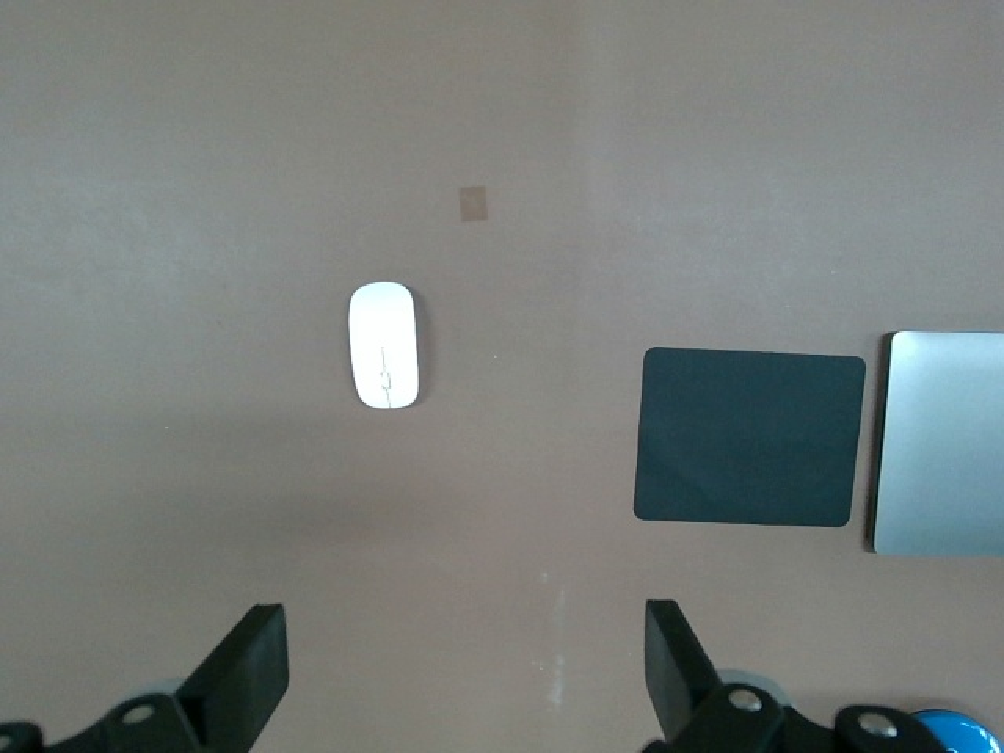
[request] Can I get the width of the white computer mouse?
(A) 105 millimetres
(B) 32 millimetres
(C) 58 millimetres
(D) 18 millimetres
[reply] C
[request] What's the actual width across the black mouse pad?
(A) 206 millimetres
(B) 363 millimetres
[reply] A
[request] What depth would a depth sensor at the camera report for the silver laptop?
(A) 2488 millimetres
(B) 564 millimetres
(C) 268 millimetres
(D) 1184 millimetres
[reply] B
